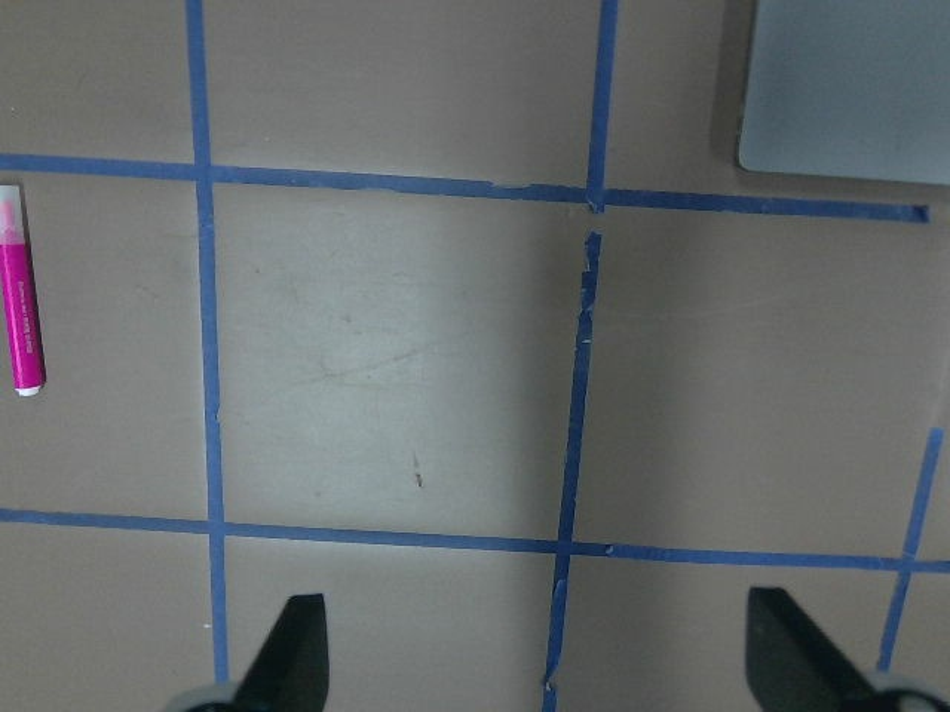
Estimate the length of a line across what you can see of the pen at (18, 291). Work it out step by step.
Real span: about 13.6 cm
Edges: (4, 184), (32, 395)
Span in pixels = sqrt((32 - 4)^2 + (395 - 184)^2) = 213 px
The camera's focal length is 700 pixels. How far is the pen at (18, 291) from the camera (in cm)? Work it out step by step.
Distance = focal length * real span / span in pixels = 700 * 13.6 / 213 = 44.7 cm
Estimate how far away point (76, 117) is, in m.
0.410
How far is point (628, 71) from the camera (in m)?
0.401
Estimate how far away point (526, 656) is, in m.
0.519
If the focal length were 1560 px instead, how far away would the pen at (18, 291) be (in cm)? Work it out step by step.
Distance = focal length * real span / span in pixels = 1560 * 13.6 / 213 = 99.6 cm
